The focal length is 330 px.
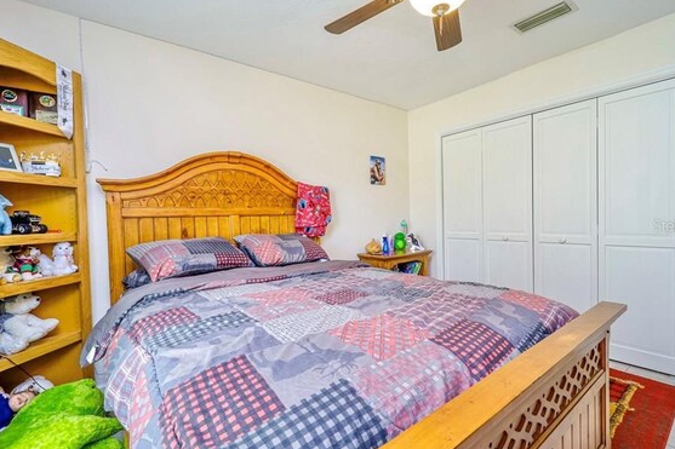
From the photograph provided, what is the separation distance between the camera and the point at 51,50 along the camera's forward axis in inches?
75.8

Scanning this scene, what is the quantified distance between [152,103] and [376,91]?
6.56 feet

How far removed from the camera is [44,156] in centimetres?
189

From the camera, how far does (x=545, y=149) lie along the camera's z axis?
2823mm

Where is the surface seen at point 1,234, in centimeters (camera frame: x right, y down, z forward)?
(-162, 5, 160)

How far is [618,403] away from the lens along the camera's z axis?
1925 millimetres

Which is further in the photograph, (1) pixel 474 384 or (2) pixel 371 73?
(2) pixel 371 73

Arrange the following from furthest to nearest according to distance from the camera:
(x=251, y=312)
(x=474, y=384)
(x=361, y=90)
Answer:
(x=361, y=90) → (x=251, y=312) → (x=474, y=384)

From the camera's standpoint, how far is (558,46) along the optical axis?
2.53 m

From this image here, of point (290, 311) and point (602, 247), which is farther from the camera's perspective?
point (602, 247)

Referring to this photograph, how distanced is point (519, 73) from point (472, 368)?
9.53 feet

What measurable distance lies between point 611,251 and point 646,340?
655 millimetres

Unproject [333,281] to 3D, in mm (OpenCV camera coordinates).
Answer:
(-21, 322, 1873)

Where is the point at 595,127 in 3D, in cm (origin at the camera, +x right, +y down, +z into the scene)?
(197, -74, 254)

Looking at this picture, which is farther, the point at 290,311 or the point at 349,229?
the point at 349,229

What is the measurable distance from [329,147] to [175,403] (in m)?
2.73

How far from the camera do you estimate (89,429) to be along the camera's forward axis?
1.09 metres

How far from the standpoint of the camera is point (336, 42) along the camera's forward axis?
2370 mm

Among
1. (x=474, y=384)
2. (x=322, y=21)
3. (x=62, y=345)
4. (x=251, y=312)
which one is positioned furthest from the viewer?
(x=322, y=21)

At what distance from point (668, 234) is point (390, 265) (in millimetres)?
2003

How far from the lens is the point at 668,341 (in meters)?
2.27

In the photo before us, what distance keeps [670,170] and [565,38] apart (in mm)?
1156

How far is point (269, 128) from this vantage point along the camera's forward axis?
2809 millimetres
